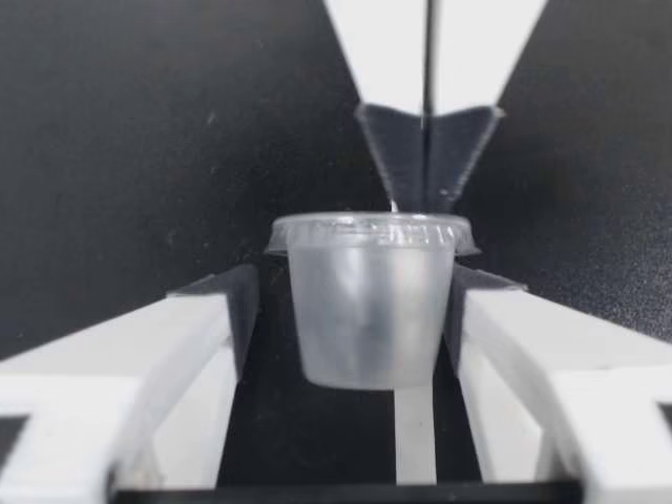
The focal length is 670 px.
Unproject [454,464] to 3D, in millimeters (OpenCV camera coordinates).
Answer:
(21, 46, 143)

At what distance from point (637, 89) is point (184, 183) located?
122mm

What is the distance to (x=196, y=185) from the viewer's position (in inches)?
6.66

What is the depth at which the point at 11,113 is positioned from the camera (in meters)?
0.178

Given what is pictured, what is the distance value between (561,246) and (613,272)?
14 mm

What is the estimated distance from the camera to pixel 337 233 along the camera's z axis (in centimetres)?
10.5

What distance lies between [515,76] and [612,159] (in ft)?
0.113

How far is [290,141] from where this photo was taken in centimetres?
17.4

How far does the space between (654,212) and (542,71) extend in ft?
0.159

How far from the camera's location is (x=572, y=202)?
16.7 cm

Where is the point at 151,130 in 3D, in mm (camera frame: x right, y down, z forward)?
(-54, -31, 175)

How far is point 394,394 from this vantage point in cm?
14.9

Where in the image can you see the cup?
[368, 306]

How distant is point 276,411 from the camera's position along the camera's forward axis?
0.147m

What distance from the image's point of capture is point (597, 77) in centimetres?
18.1

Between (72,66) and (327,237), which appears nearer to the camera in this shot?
(327,237)

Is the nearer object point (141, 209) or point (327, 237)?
point (327, 237)

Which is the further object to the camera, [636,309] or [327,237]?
[636,309]
